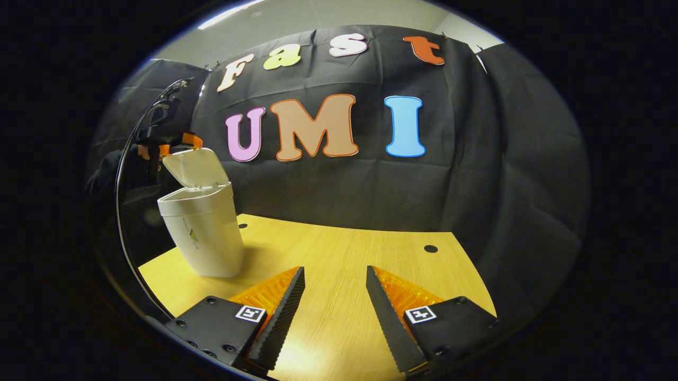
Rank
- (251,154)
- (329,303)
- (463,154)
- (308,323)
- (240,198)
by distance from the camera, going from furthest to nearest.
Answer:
(240,198)
(251,154)
(463,154)
(329,303)
(308,323)

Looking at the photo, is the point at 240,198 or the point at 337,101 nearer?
the point at 337,101

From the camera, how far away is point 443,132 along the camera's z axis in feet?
1.57

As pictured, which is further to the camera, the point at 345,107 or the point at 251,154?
the point at 251,154

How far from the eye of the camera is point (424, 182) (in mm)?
569

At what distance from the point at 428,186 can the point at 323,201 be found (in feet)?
1.39

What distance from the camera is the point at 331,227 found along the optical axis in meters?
0.75

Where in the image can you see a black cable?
[118,186]

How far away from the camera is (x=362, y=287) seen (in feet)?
1.28

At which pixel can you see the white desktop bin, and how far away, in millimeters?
[204, 238], 319 millimeters

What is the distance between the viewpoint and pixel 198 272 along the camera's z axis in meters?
0.36

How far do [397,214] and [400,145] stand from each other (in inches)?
11.72

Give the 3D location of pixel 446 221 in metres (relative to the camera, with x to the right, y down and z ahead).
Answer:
(0.446, 0.063, 0.594)

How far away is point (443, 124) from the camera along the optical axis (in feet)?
1.53

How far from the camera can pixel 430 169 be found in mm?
544

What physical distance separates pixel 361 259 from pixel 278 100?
0.79 metres

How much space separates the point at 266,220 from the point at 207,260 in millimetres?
490

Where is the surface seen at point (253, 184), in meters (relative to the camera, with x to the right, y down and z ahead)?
(-0.405, -0.131, 0.801)

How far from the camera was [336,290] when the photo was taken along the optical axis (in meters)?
0.38

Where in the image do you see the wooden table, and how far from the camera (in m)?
(339,254), 0.545 m
